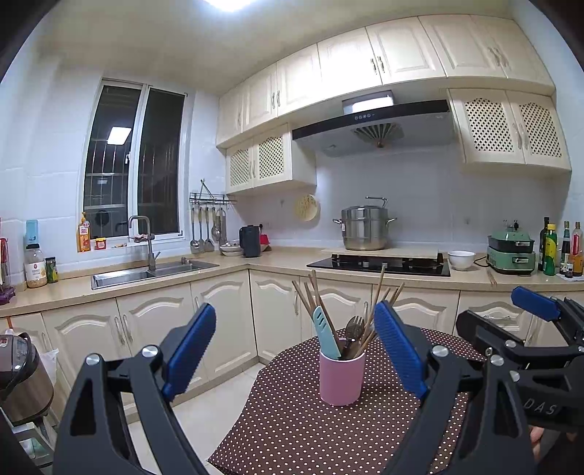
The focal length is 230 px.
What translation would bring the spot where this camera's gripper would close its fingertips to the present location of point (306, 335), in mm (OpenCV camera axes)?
(71, 481, 1068)

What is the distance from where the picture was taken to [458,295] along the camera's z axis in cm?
70.6

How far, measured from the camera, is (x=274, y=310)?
1.319m

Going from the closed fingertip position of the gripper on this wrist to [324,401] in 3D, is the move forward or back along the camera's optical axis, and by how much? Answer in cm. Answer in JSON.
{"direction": "forward", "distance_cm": 20.9}

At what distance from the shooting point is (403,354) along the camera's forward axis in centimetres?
8.1

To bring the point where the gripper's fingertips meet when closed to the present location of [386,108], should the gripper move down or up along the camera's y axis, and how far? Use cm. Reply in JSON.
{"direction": "up", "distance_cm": 68.0}

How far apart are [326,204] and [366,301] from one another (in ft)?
2.985

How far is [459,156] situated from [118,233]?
2.282m

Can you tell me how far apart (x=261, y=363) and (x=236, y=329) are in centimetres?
37.9

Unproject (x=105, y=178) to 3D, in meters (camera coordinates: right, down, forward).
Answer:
(-1.362, -0.473, 1.147)

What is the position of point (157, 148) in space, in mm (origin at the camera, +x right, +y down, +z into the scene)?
(-1094, -770, 1441)

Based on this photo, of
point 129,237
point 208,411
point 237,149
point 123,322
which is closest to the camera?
point 123,322

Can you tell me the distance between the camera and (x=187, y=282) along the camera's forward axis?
1.080m

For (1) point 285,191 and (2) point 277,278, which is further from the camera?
(1) point 285,191

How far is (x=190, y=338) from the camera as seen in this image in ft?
0.292

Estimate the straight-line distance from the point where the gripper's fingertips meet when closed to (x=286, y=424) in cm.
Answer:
30.4

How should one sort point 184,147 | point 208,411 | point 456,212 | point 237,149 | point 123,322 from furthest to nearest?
point 237,149 > point 184,147 > point 456,212 > point 208,411 > point 123,322

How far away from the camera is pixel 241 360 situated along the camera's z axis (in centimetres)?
135.8

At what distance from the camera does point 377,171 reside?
140.2 cm

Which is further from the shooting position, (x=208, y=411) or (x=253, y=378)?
(x=253, y=378)

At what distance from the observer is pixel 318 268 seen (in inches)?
45.88

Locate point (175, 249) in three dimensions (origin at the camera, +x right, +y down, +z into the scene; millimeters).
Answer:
(-917, 42, 1576)

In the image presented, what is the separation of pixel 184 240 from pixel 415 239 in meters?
1.690

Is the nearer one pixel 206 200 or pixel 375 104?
pixel 375 104

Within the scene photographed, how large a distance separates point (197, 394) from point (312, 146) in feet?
5.709

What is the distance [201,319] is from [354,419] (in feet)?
1.134

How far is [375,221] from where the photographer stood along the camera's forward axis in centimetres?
113.9
